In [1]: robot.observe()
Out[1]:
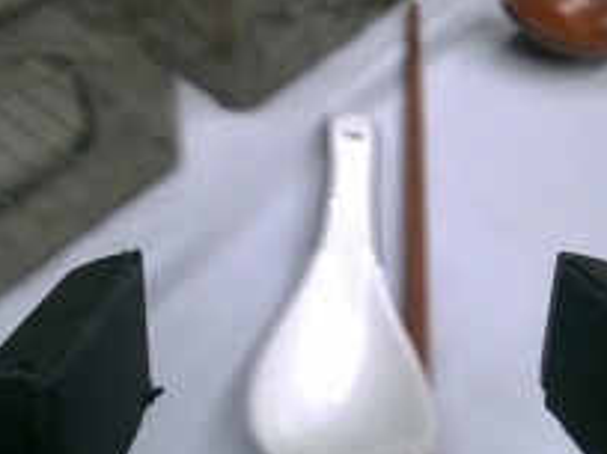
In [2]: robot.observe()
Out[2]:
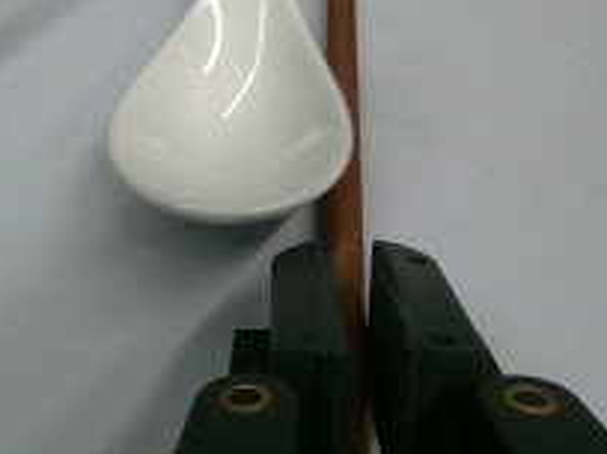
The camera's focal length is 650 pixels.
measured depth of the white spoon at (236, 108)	12.3cm.
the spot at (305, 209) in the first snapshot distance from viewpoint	20.4cm.
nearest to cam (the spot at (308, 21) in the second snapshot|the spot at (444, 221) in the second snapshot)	The spot at (444, 221) in the second snapshot.
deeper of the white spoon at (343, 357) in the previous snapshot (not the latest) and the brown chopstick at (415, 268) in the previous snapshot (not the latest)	The brown chopstick.
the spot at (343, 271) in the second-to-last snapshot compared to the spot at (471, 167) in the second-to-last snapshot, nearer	The spot at (343, 271) in the second-to-last snapshot.
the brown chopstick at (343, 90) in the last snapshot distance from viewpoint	13.8cm.
